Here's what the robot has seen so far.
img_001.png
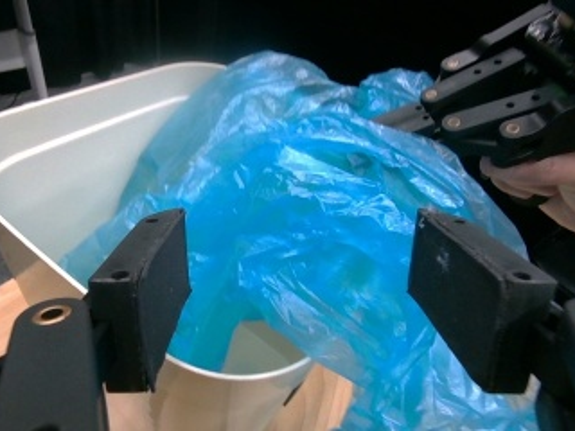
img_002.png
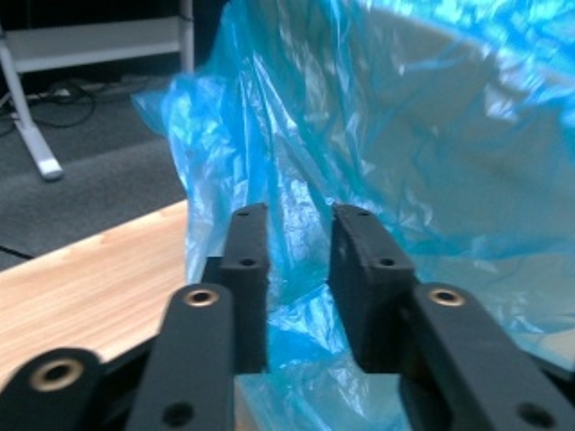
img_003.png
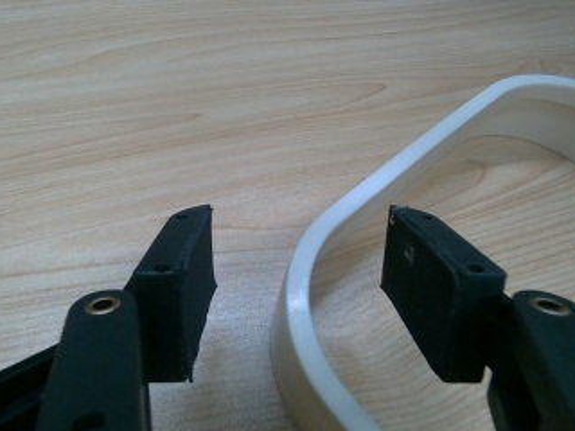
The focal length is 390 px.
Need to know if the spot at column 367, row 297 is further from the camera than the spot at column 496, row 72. No
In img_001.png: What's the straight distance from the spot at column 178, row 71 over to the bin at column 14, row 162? Close to 11.1 cm.
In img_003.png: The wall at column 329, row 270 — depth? About 14.0 cm from the camera.
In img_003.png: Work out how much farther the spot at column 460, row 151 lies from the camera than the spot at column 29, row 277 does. 5.9 cm more distance.
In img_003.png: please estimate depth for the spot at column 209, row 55 21.1 cm from the camera.
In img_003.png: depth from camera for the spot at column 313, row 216 Looks like 15.3 cm.
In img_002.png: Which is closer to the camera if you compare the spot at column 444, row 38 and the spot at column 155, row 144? Should be the spot at column 444, row 38.
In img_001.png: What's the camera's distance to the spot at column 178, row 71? Estimated at 24.0 cm.
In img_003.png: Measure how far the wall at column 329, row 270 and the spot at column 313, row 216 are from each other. Close to 2.4 cm.
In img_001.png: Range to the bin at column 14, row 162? 17.1 cm.
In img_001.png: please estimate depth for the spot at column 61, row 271 About 9.3 cm from the camera.
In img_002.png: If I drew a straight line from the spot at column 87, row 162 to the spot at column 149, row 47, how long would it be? It's about 62.0 cm.
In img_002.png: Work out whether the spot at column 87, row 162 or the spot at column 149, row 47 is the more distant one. The spot at column 149, row 47 is farther.
